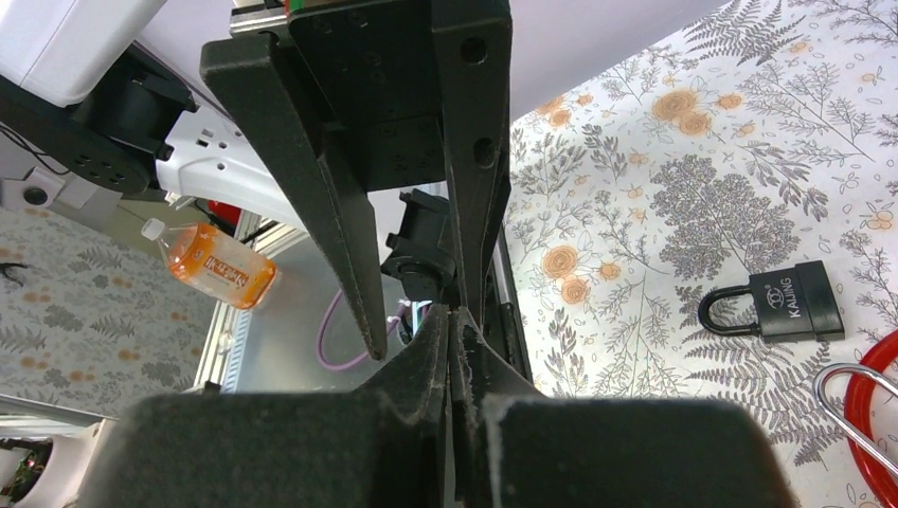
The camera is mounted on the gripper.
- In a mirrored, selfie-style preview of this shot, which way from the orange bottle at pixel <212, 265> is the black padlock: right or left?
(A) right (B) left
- B
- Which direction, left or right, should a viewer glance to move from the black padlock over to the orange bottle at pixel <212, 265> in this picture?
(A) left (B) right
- A
